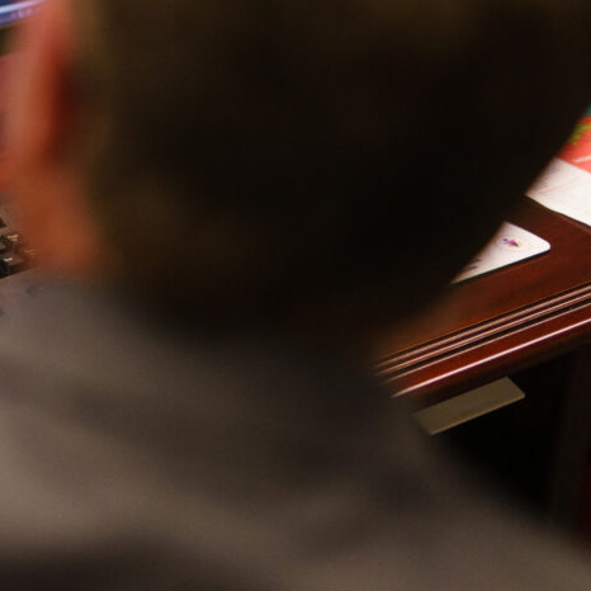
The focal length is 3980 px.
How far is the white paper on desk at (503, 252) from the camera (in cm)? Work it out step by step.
Endpoints: (456, 279), (550, 245)
Physical size ~ 6.2 cm
Size in pixels = sqrt((550 - 456)**2 + (279 - 245)**2) = 100 px
Depth = focal length * physical size / size in pixels = 3980 * 6.2 / 100 = 246.8 cm
